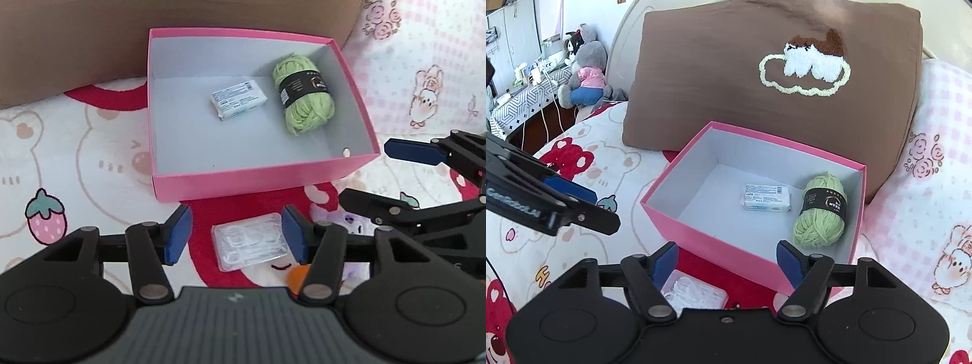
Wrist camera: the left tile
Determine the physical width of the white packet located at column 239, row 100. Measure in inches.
approximately 1.8 in
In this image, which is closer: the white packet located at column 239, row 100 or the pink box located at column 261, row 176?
the pink box
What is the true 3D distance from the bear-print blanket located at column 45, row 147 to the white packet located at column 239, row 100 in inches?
approximately 11.9 in
